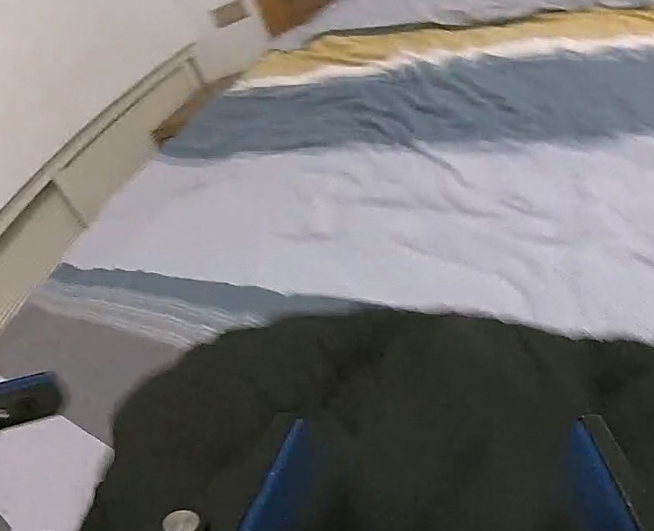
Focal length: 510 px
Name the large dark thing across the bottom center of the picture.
It is a piece of dark, soft-looking fabric lying at the edge of the bed.
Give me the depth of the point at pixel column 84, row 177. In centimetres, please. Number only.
168.6
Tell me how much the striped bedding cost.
Can't tell from the photo.
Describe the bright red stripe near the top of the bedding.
The stripe near the top of the bedding is yellow, not red.
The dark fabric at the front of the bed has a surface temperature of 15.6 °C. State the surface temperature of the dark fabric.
The dark fabric's surface temperature is 15.6 °C.
